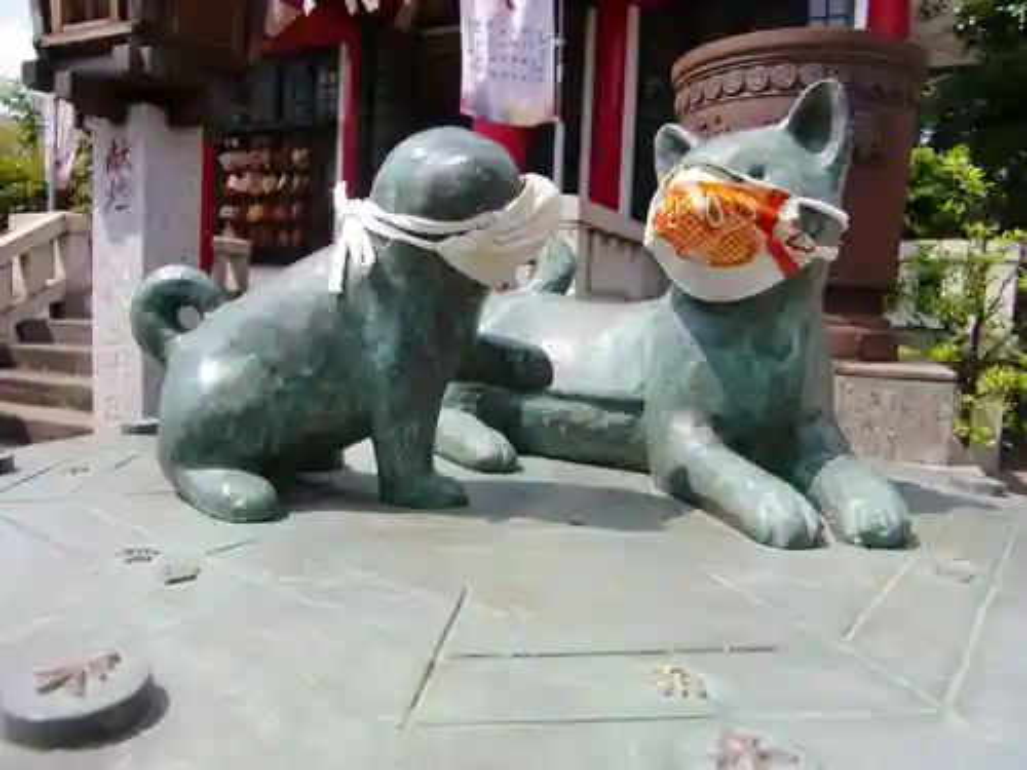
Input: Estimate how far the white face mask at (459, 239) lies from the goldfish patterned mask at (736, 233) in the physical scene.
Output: 0.8 ft.
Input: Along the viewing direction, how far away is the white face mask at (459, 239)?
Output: 3.8 ft.
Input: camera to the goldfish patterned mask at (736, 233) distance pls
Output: 3.9 ft.
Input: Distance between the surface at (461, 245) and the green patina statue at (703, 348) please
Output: 0.9 ft.
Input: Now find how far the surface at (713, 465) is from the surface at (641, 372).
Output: 0.5 ft.
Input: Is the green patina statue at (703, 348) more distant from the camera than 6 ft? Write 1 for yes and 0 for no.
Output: 0
